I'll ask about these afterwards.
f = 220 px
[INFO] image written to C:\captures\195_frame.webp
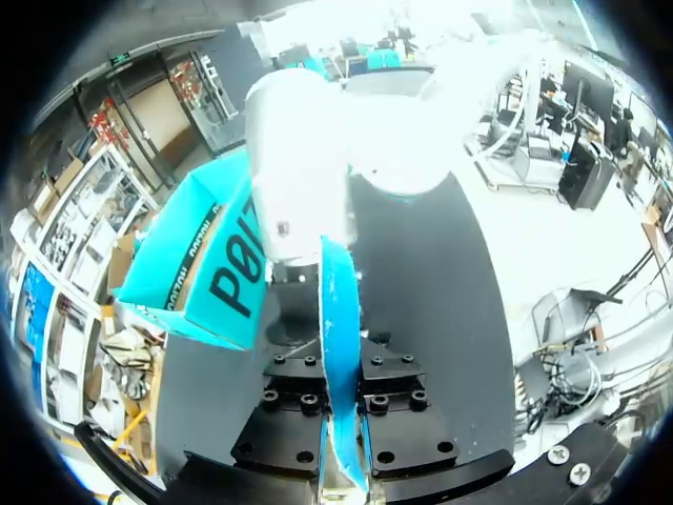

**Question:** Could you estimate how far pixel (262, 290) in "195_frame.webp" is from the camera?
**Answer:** 37.7cm

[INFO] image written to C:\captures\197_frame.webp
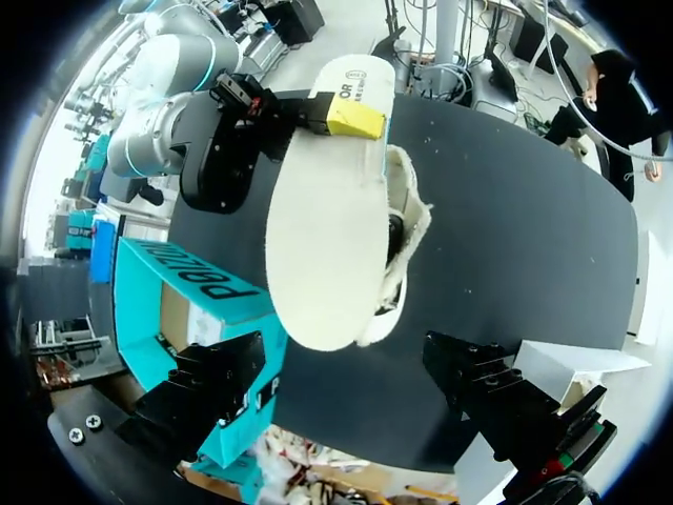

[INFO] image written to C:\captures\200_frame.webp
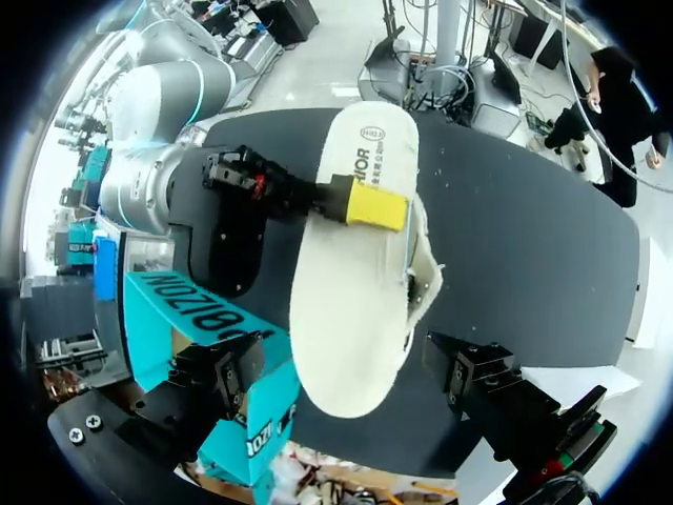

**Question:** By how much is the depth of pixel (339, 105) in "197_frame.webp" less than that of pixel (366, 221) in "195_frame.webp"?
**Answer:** 30.8cm

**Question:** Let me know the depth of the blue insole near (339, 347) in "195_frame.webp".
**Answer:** 8.1cm

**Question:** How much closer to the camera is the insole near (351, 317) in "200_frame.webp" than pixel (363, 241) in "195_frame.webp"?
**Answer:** 25.6cm

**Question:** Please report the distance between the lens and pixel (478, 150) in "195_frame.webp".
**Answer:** 151.6cm

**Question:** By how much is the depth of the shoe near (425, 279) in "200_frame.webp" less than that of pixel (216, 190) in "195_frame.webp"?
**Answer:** 31.4cm

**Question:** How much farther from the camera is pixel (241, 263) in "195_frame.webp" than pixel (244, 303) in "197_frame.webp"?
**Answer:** 6.7cm

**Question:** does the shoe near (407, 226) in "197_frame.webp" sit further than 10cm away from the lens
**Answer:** yep

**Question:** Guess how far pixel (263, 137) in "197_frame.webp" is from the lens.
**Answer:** 15.2cm

